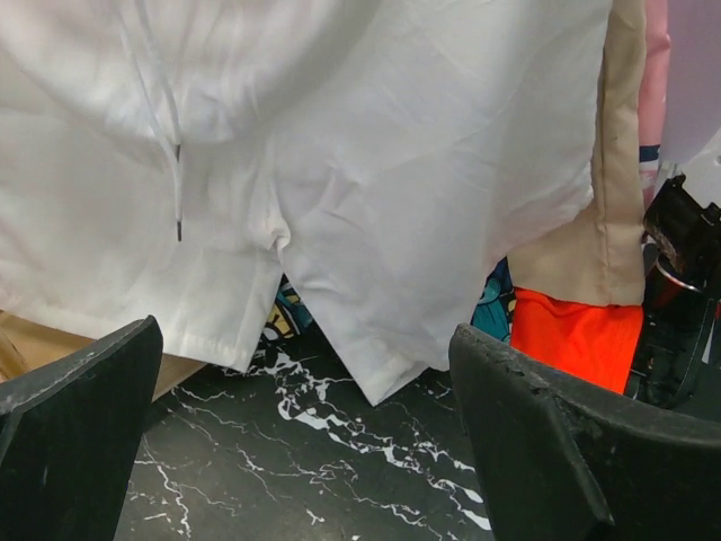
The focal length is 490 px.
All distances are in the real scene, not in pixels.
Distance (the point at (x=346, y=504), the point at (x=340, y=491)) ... 0.011 m
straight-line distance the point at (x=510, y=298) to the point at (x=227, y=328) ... 0.282 m
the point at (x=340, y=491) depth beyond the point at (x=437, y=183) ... 0.067 m
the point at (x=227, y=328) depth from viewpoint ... 0.435 m
